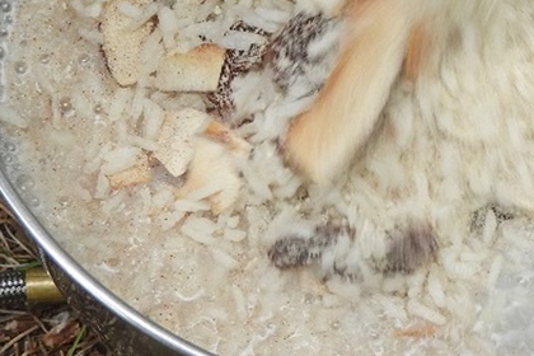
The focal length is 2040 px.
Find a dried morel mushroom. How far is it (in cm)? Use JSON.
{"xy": [233, 70], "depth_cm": 37.4}
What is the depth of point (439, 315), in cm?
35.6
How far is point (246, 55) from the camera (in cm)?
37.5
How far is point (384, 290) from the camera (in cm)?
35.8
